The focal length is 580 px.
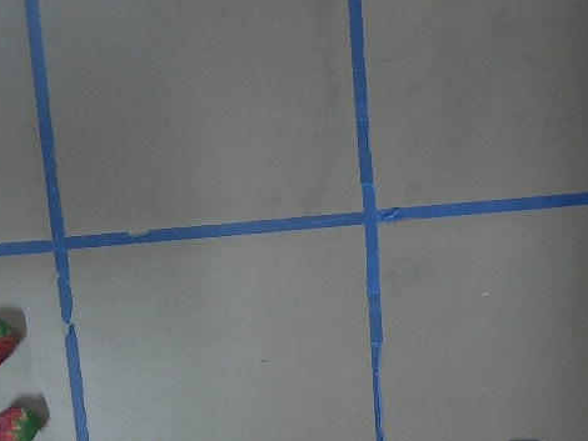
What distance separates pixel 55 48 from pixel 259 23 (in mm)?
154

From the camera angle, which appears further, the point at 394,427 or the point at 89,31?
the point at 394,427

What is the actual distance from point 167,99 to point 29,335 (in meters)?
0.215

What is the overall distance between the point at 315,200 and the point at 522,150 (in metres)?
0.166

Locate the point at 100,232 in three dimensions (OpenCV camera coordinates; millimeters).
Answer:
(-150, 10, 449)

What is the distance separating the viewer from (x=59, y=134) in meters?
0.443

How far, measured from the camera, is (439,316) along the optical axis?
46.5 cm

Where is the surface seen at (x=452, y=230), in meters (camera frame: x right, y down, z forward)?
(0.125, 0.008, 0.462)

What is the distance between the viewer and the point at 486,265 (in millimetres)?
465

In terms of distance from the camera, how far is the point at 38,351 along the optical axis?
0.452 metres

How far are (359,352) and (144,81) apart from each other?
0.270m

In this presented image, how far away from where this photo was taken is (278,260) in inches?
17.99

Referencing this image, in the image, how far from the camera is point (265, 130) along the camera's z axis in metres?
0.450

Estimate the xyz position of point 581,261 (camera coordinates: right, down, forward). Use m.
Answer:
(0.230, 0.033, 0.468)

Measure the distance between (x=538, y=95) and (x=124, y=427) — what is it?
1.378 ft

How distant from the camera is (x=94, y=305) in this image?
45.2 cm

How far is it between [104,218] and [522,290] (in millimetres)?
336

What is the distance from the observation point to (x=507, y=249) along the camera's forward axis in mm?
465

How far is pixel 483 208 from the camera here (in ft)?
1.515
